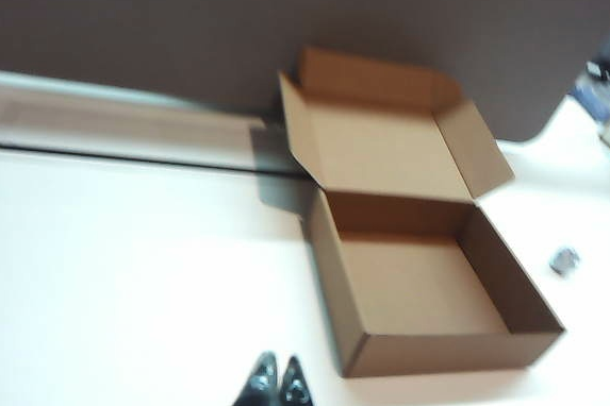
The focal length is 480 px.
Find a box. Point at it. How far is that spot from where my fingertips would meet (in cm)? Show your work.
Where the fingertips would meet: pixel (281, 374), depth ≈ 9.5 cm
Box: pixel (429, 293), depth ≈ 52.7 cm
Ahead = object depth − fingertip depth = 52.7 − 9.5 = 43.2 cm
Right of the fingertips ≈ 11.9 cm
Down from the fingertips ≈ 8.5 cm
Total distance = √(ahead² + right² + down²) = √(43.2² + 11.9² + 8.5²) = 45.6 cm
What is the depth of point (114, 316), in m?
0.405
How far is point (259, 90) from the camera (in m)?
0.697
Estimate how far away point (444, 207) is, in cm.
58.3
